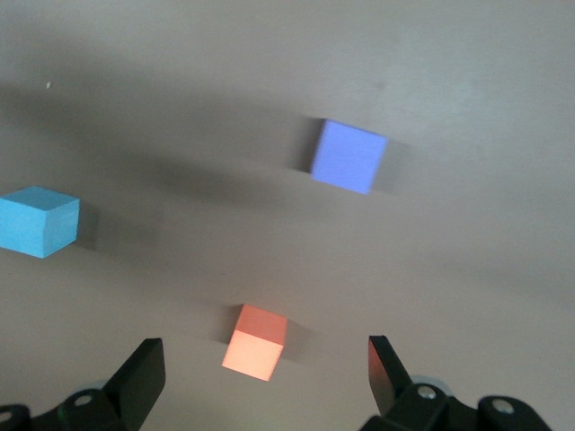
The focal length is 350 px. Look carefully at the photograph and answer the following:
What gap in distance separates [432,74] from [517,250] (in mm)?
239

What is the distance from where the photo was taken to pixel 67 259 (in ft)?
1.552

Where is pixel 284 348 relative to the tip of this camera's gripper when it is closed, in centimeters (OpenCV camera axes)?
(0.3, 12.9, 33.2)

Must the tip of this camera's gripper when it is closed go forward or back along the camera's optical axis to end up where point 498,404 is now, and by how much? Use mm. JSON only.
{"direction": "back", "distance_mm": 68}

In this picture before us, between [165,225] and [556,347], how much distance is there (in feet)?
1.792

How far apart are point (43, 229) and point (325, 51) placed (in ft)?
1.223

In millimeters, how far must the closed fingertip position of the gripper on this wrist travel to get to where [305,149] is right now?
277

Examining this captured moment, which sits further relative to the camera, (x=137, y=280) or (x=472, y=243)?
(x=137, y=280)

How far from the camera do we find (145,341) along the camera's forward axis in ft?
0.481

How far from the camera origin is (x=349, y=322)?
0.475 metres

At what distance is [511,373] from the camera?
485 millimetres

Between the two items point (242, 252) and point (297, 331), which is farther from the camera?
point (297, 331)

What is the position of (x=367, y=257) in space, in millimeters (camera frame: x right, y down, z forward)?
(98, 51, 441)

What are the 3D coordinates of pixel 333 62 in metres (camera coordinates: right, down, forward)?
(0.047, -0.166, 0.371)

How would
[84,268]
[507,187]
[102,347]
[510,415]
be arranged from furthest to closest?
[102,347], [84,268], [507,187], [510,415]

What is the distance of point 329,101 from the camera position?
0.383m

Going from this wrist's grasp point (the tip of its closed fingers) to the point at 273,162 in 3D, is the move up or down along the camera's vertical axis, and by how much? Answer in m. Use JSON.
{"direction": "up", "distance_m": 0.124}

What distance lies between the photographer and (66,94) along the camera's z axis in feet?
1.312

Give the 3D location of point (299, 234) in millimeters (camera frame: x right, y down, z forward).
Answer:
(12, 22, 438)

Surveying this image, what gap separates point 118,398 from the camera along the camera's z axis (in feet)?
0.368

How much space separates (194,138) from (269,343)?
26.2cm

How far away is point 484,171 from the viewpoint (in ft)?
1.302

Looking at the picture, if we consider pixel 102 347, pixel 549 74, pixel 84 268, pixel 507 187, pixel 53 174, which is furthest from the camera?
pixel 102 347

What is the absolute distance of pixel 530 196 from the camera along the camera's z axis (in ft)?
1.320

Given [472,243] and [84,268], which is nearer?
[472,243]

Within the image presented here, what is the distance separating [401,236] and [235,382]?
32.9 centimetres

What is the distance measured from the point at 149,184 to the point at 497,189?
0.416 meters
